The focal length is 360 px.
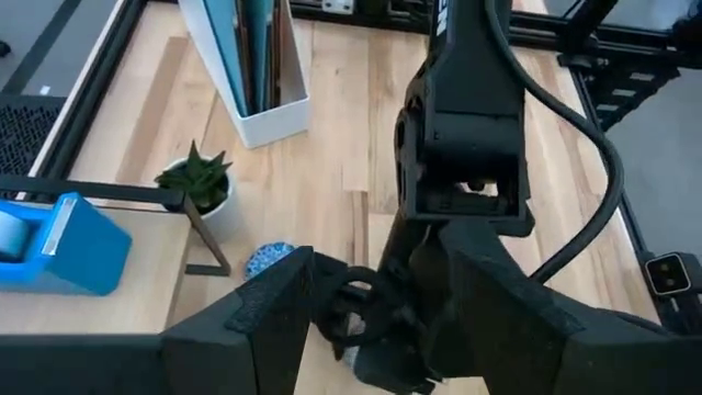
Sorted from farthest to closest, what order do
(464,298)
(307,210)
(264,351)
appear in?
(307,210) → (464,298) → (264,351)

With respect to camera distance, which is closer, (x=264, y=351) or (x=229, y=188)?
(x=264, y=351)

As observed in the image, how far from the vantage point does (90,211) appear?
20.2cm

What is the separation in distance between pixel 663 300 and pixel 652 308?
1.6 cm

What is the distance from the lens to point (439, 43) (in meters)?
0.208

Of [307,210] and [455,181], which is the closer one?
[455,181]

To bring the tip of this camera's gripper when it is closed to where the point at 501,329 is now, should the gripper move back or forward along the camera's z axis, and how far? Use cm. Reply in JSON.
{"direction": "back", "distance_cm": 3.2}

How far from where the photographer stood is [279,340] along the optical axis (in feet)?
0.233

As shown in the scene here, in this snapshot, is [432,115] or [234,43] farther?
[234,43]

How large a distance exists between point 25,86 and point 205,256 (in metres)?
1.673

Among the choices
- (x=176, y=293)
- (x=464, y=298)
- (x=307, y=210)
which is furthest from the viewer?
(x=307, y=210)

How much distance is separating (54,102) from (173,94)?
1.601 feet

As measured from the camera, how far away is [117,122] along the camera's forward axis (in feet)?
1.509

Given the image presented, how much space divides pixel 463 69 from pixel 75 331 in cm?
28.5

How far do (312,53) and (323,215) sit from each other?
28.4cm

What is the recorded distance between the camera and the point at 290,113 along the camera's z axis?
444 millimetres

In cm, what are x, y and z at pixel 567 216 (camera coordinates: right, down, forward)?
(29.3, 2.2, 48.4)

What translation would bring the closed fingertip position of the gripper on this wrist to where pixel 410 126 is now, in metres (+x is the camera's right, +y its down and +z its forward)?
(0.024, -0.063, 0.101)

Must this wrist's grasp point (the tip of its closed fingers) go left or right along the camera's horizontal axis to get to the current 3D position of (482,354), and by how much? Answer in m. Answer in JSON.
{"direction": "right", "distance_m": 0.022}

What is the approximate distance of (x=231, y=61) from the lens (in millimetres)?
369

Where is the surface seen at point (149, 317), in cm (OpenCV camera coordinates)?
(-13.2, 7.6, 22.8)

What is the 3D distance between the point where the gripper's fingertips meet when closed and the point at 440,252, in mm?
99

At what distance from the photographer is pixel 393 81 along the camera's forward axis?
0.558 metres

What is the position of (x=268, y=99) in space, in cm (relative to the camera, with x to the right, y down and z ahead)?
(-10.0, -11.9, 41.5)

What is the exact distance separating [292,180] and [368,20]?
0.335 meters

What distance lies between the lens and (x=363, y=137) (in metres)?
0.500

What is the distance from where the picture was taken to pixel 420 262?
0.210m
